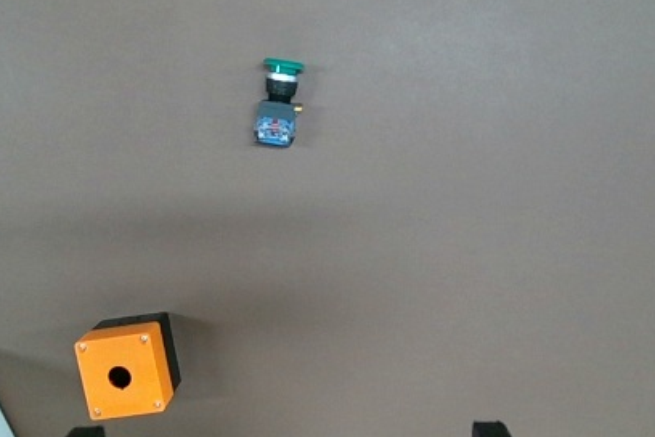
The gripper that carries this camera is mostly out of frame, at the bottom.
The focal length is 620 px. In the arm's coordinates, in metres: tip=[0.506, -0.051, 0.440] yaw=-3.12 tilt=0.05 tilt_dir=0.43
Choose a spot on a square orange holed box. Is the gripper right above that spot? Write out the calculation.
Square orange holed box: pixel (126, 357)
Spot straight below the gripper: (337, 207)
Error right in the image ≈ -0.193 m
Error up in the image ≈ -0.129 m
Image right, in the arm's axes = (cos(yaw), sin(yaw)) = (cos(-3.12), sin(-3.12)) = (-1.000, -0.022)
Image up, in the arm's axes = (-sin(yaw), cos(yaw)) = (0.022, -1.000)
Move = error right × image right + error up × image up = -0.193 × (-1.000, -0.022) + (-0.129) × (0.022, -1.000) = (0.190, 0.133) m
Target = tip + move = (0.506, -0.051) + (0.190, 0.133) = (0.696, 0.082) m
Distance to move = √(0.190² + 0.133²) = 0.232 m
Lined up (within 0.02 m)? 0.232 ≥ 0.02, so no
